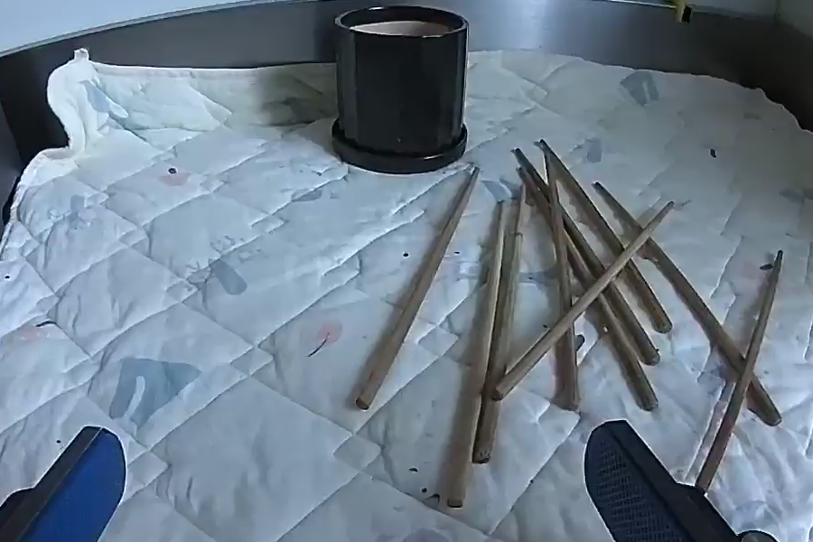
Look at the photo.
I'm about to grab the black round holder. How wide is it? No need to be exact.
Answer: 0.10 meters
I want to know how far the black round holder is from the camera. No need to be exact.
Answer: 0.38 meters
